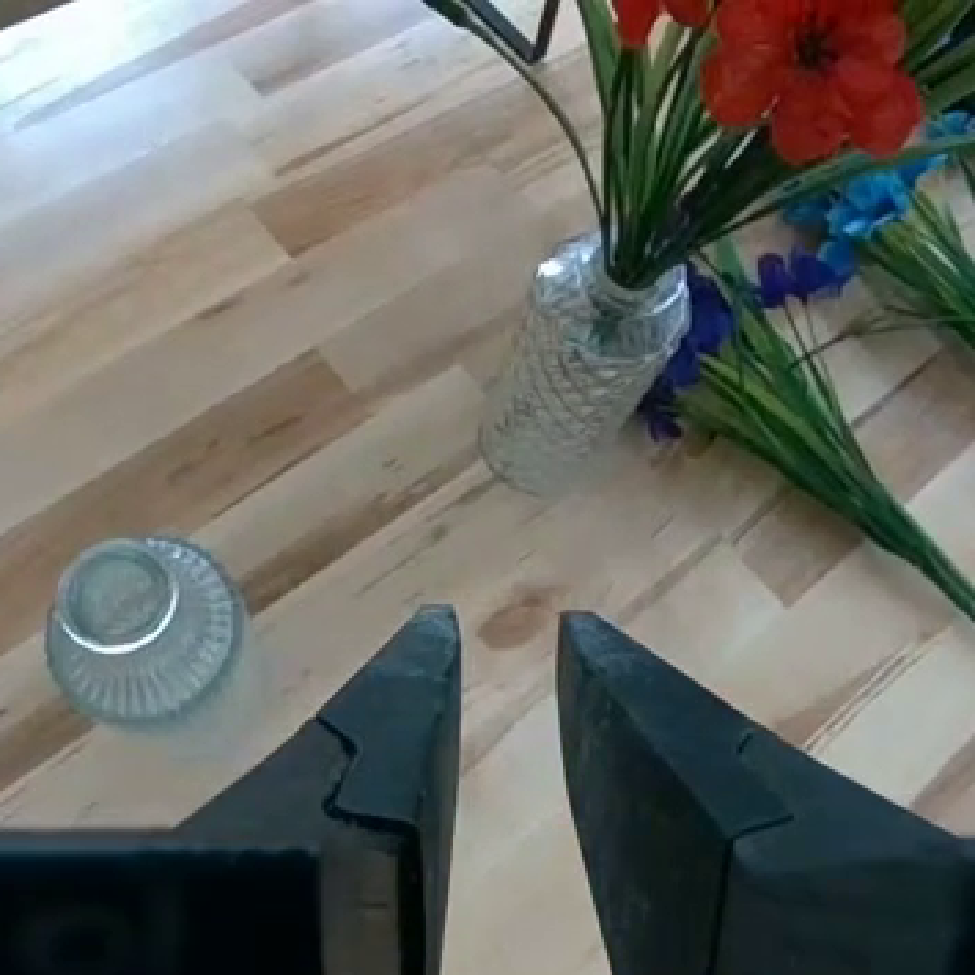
Which way could the vase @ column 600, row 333 slide in the image and risk hitting the bloom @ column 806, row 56, left or right?
Answer: right
To make space for a caption beside the bloom, away from the vase, should the image be padded on the right or left edge?
Answer: right
If detections are sorted by top-left-origin y in descending order, which comes first, the vase or the bloom?
Answer: the vase
If your eyes travel down the frame, which of the vase or the bloom is the final one they meet?
Answer: the vase
Under the rule 'ignore the bloom unless it is the nearer of it and the vase to the lens', is the bloom ignored?
Answer: no
